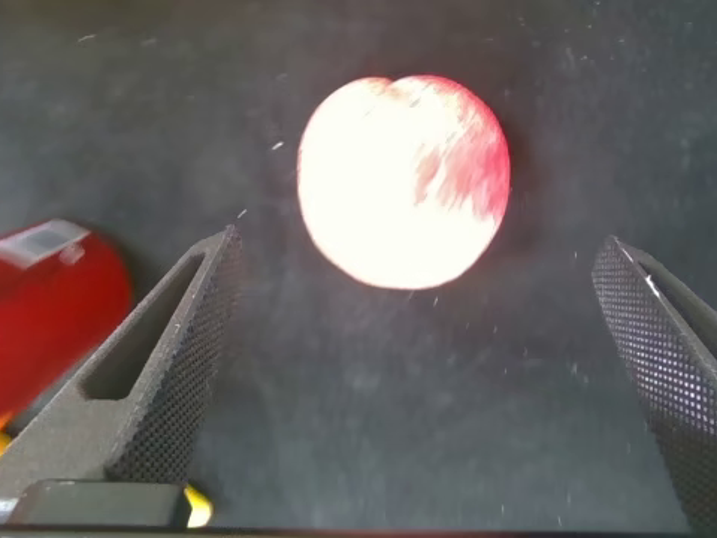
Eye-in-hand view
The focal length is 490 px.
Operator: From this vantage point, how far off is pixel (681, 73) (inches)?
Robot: 6.6 inches
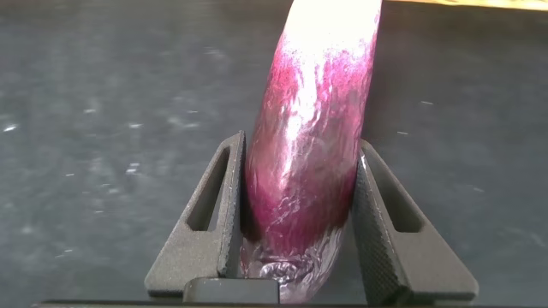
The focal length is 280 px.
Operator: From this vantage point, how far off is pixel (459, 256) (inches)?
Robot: 9.8 inches
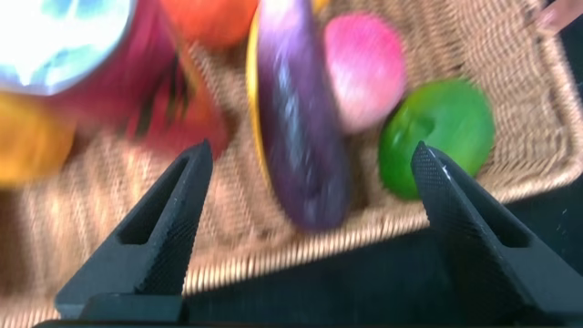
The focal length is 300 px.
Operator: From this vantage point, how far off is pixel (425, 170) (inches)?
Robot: 4.8 inches
